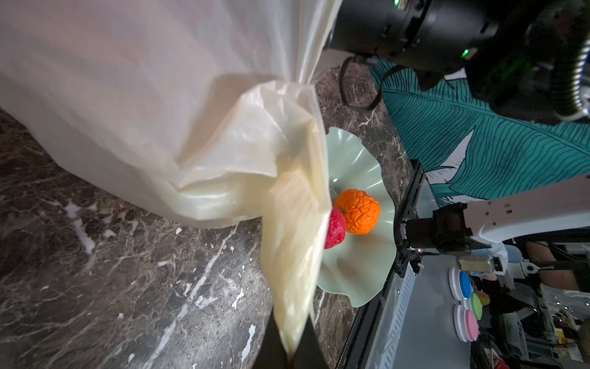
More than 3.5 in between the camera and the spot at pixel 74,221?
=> Yes
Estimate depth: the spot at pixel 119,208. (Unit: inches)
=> 6.9 in
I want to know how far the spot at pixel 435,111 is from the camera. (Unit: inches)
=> 24.0 in
